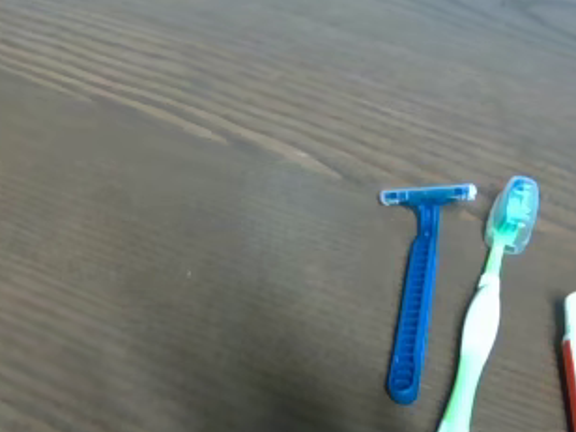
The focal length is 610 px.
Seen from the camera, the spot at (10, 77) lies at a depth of 32.1 cm.
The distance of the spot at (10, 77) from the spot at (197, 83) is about 10.1 cm.
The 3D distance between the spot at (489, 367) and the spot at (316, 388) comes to 7.5 cm.
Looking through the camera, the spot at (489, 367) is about 25.4 cm away.
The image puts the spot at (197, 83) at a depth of 34.6 cm.
